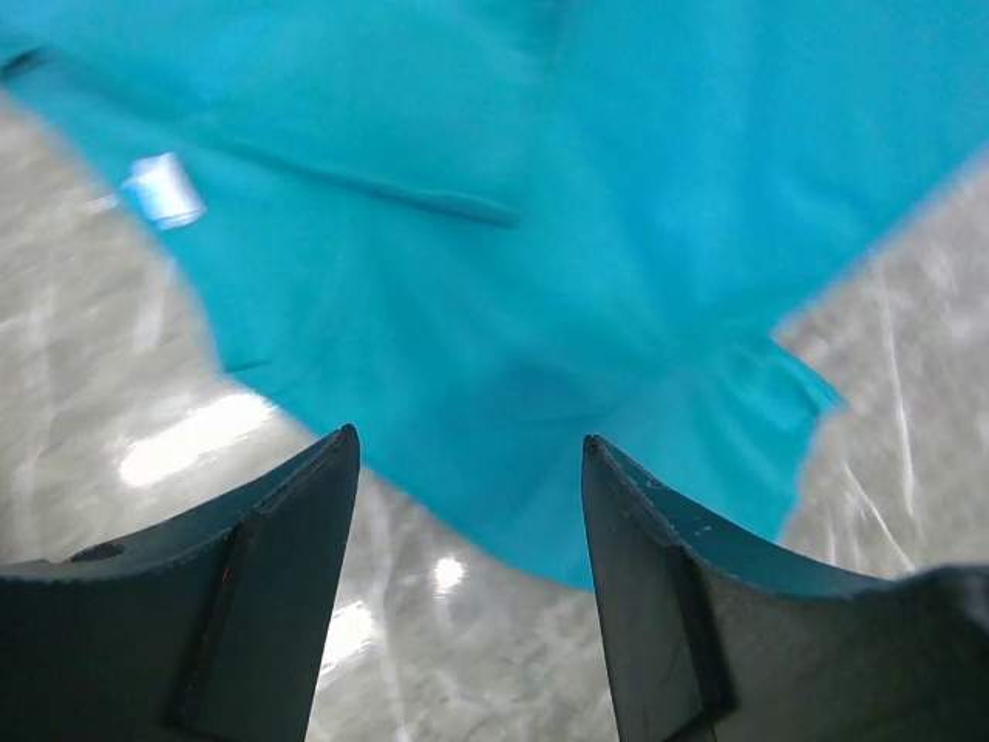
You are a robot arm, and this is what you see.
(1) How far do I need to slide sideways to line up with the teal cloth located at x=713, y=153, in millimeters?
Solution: Roughly 116 millimeters to the right for the teal cloth located at x=713, y=153.
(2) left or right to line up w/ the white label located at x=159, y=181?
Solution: Left, I think.
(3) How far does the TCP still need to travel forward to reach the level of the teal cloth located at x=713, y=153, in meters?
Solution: Around 0.202 meters to go.
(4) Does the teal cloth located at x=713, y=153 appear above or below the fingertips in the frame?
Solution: In the frame, the teal cloth located at x=713, y=153 is above the fingertips.
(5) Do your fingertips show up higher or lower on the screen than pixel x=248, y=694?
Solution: In the camera image, the fingertips appear higher than pixel x=248, y=694.
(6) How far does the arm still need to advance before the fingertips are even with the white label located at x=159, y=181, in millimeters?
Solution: Looks like 149 millimeters.
